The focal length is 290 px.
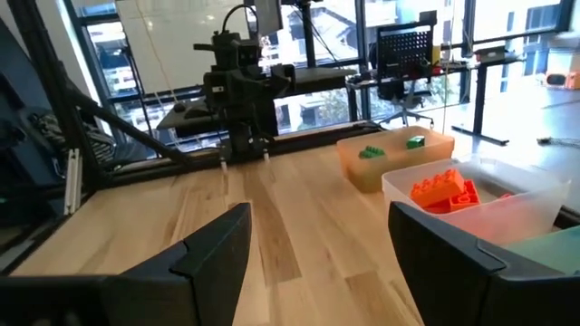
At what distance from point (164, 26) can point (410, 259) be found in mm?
3434

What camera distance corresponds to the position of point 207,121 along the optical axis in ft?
3.489

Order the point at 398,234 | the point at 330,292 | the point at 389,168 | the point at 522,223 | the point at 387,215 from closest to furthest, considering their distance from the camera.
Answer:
the point at 398,234
the point at 330,292
the point at 522,223
the point at 387,215
the point at 389,168

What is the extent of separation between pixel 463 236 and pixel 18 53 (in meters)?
3.114

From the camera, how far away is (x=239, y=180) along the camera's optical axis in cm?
64.1

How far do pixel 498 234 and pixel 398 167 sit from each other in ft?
0.617

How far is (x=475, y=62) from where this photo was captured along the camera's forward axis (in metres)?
2.662

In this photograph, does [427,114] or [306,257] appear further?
[427,114]

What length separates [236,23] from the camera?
3.054m

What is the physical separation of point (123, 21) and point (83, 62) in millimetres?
672

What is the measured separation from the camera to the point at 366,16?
11.390ft

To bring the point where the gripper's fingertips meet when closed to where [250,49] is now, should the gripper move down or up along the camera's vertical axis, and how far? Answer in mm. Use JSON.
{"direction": "up", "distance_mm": 244}

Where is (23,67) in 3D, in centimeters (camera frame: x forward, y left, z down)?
(221.9, 208.5, -73.4)

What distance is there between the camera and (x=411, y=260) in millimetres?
88

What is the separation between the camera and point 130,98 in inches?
135.18

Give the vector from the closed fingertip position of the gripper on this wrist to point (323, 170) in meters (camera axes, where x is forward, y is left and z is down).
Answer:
(0.528, -0.048, -0.003)

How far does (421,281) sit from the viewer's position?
0.272 feet

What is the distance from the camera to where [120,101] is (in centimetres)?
345.2

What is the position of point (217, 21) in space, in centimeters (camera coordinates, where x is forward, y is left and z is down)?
(299.4, 81.1, -146.2)

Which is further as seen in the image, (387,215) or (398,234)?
(387,215)

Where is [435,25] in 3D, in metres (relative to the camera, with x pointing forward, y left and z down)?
(2.237, -1.071, -1.060)

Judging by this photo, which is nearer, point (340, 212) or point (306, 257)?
point (306, 257)

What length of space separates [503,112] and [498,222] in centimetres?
418.4

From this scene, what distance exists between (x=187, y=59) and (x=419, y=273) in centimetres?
339.5

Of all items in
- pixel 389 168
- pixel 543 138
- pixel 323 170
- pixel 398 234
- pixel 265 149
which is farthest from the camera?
pixel 543 138

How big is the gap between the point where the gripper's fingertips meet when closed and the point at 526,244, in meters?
0.264

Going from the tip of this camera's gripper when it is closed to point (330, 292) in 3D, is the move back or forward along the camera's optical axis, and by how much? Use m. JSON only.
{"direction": "forward", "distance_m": 0.204}
